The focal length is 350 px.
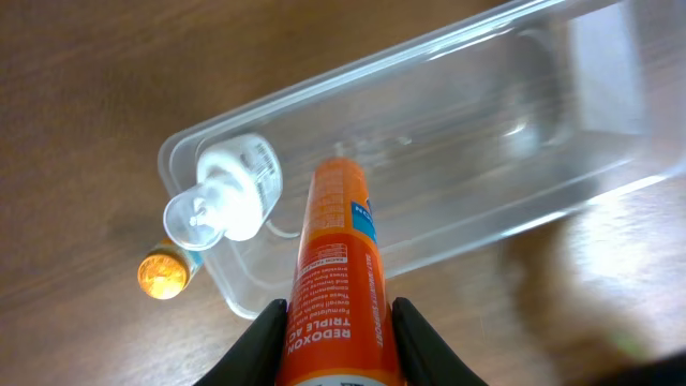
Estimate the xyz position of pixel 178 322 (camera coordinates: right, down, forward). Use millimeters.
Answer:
(-165, 128, 344)

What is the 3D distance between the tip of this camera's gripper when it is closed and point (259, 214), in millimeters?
135

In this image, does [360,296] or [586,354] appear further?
[586,354]

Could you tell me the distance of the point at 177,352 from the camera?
0.35m

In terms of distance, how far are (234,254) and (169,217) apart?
0.270ft

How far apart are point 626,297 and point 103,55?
54.1cm

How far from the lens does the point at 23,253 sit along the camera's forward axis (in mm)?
321

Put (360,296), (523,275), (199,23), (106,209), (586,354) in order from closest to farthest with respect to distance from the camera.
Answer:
(360,296) < (199,23) < (106,209) < (523,275) < (586,354)

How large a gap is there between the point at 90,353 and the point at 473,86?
451 millimetres

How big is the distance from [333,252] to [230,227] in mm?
130

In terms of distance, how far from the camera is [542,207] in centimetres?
32.6

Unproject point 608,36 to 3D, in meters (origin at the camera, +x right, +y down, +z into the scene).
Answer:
(0.187, -0.111, 0.244)

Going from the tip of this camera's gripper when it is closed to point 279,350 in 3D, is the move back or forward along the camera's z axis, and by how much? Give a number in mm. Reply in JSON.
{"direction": "back", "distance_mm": 17}

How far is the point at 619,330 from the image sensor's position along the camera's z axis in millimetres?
366

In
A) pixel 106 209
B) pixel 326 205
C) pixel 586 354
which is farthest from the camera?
pixel 586 354

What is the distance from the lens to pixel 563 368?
375 mm

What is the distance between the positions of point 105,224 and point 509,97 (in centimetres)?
37.9

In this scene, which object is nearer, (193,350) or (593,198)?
(593,198)

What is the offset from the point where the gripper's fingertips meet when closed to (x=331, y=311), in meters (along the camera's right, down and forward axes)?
(-0.002, -0.008, -0.020)

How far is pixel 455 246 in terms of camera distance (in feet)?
1.09

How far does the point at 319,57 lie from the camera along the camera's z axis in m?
0.29

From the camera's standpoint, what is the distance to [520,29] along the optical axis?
0.937 feet

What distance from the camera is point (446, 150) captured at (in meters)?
0.31

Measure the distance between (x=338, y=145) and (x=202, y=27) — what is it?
0.14m

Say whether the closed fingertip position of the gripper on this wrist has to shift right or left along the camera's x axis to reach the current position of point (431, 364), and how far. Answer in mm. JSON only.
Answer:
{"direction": "right", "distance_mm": 16}

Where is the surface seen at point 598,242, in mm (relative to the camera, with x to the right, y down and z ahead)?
(250, 48, 339)
